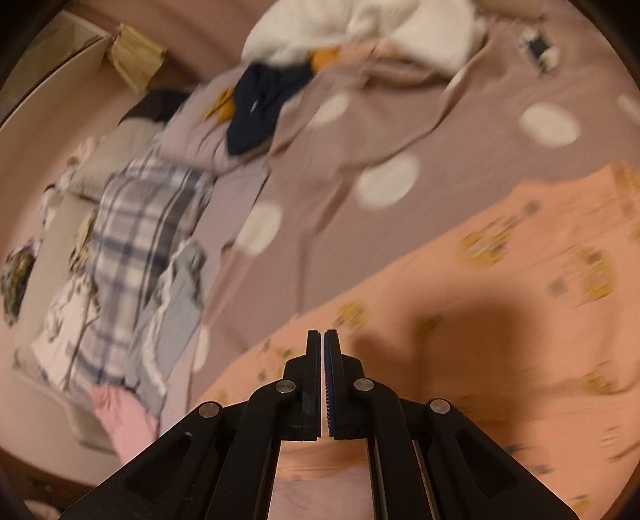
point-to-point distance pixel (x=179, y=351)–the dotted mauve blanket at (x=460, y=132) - 47.1 centimeters
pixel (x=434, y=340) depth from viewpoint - 13.1 centimeters
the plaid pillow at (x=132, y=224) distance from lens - 42.6 centimeters
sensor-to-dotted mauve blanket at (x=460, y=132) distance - 18.6 centimeters
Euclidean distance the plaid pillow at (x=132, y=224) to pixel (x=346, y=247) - 49.5 centimeters
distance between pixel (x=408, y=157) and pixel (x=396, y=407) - 23.1 centimeters
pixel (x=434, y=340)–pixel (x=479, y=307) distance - 3.3 centimeters
